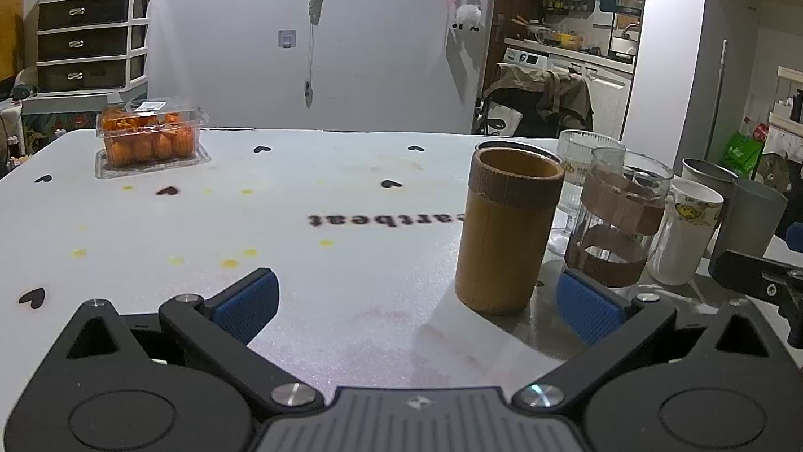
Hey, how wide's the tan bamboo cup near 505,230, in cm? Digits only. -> 6.7
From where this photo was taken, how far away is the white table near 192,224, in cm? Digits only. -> 39.1
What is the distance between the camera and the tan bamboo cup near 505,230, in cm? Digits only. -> 29.7
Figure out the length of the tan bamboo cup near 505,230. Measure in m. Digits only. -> 0.141
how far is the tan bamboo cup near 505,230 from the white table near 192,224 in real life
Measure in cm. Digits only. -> 31.2
